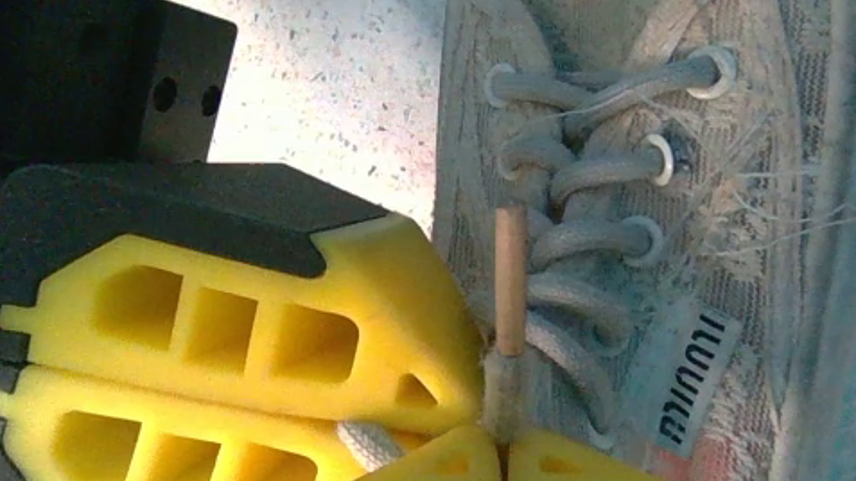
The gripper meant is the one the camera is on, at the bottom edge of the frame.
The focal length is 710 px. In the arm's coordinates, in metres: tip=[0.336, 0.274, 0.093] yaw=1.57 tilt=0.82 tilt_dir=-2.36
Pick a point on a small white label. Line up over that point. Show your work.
Small white label: at (681, 363)
Spot straight below the gripper: (600, 430)
Offset right in the picture ~ 0.009 m
Offset up in the picture ~ 0.010 m
Picture right, in the arm's axes = (cos(yaw), sin(yaw)) = (cos(1.57), sin(1.57)) = (0.001, 1.000)
Picture up, in the arm's axes = (-sin(yaw), cos(yaw)) = (-1.000, 0.001)
Move = offset right * picture right + offset up * picture up = 0.009 * (0.001, 1.000) + 0.010 * (-1.000, 0.001) = (-0.010, 0.009) m
New position = tip + move = (0.336, 0.274) + (-0.010, 0.009) = (0.326, 0.283) m
Distance to move = sqrt((-0.010)**2 + 0.009**2) = 0.013 m
Lined up already (within 0.02 m)? 0.013 < 0.02, so yes
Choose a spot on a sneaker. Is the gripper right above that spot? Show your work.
Sneaker: at (700, 54)
Spot straight below the gripper: (600, 430)
Offset right in the picture ~ 0.014 m
Offset up in the picture ~ 0.061 m
Picture right, in the arm's axes = (cos(yaw), sin(yaw)) = (cos(1.57), sin(1.57)) = (0.001, 1.000)
Picture up, in the arm's axes = (-sin(yaw), cos(yaw)) = (-1.000, 0.001)
Move = offset right * picture right + offset up * picture up = 0.014 * (0.001, 1.000) + 0.061 * (-1.000, 0.001) = (-0.061, 0.014) m
New position = tip + move = (0.336, 0.274) + (-0.061, 0.014) = (0.275, 0.288) m
Distance to move = sqrt((-0.061)**2 + 0.014**2) = 0.063 m
Lined up (within 0.02 m)? 0.063 >= 0.02, so no
